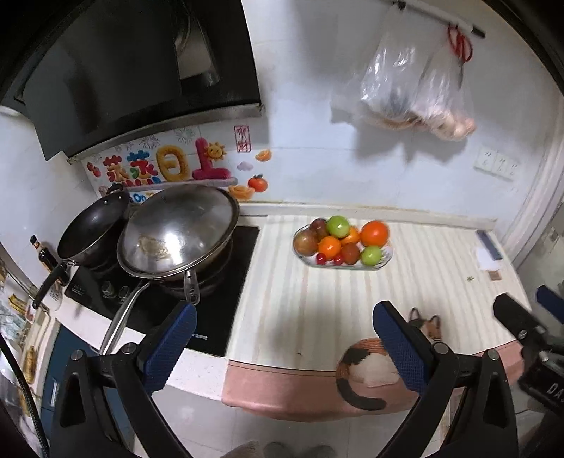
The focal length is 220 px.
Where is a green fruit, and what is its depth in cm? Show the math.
Pixel: (337, 224)
Edges: (327, 221), (349, 231)
Apparent span = sqrt((349 - 327)^2 + (231 - 221)^2) = 24 px
Real span: about 6.1 cm
Depth = focal length * real span / apparent span = 220 * 6.1 / 24 = 55.9 cm
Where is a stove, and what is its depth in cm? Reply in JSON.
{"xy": [100, 291], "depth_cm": 48.8}
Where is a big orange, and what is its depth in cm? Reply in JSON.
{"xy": [374, 233], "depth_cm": 53.4}
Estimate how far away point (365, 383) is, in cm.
33.4
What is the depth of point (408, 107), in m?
0.328
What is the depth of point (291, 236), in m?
0.633
